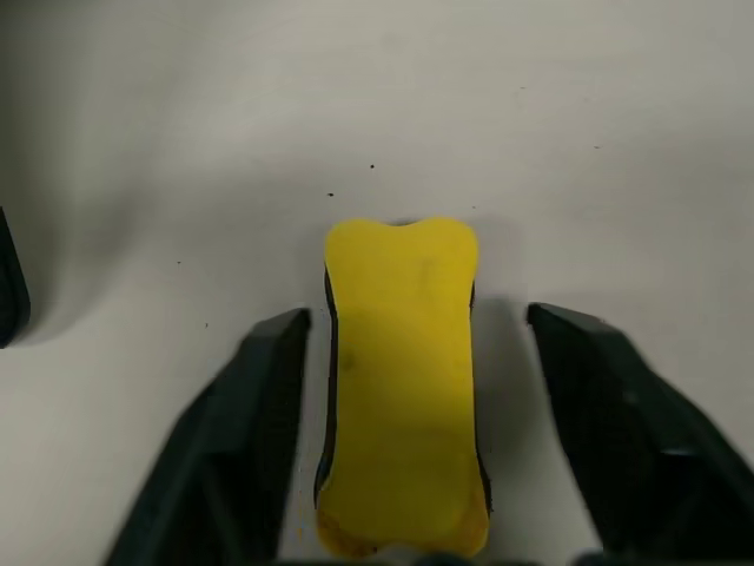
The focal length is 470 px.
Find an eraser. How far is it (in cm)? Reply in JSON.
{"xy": [402, 382], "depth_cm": 8.7}
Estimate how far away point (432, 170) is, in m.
0.127
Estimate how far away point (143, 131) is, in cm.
13.2
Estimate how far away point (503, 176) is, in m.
0.125
